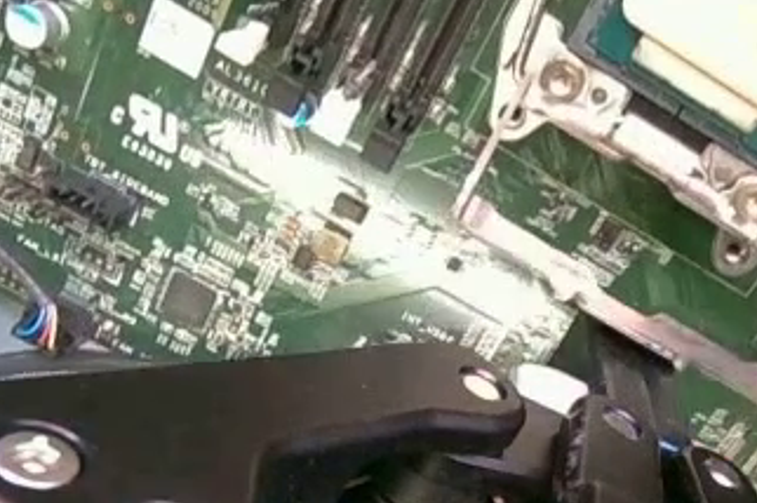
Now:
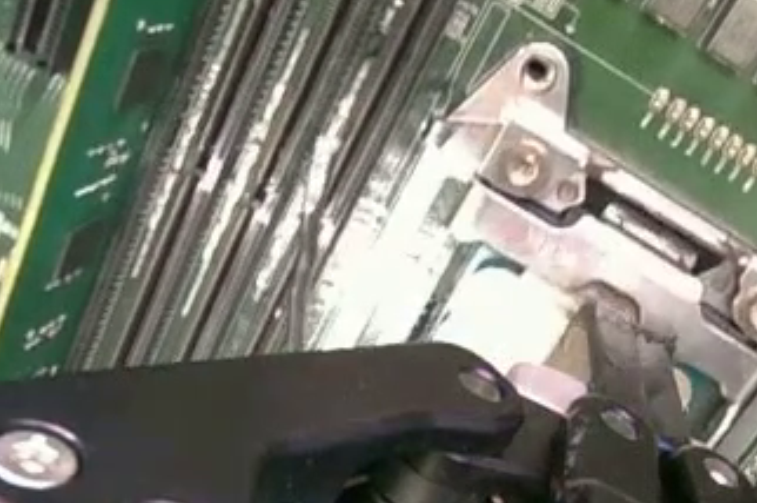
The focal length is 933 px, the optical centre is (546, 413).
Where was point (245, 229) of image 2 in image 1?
out of view
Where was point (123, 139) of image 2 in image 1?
out of view
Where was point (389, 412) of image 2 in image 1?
on the gripper
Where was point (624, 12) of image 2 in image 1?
out of view
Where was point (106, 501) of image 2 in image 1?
on the gripper
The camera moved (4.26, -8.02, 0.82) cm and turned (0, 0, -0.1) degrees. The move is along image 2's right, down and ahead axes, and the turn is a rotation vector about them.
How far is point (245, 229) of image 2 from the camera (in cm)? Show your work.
Match in image 1: out of view, so can't triangulate
Depth by eye ≈ 15.8 cm
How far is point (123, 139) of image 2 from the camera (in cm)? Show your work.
Match in image 1: out of view, so can't triangulate
Depth by eye ≈ 13.9 cm
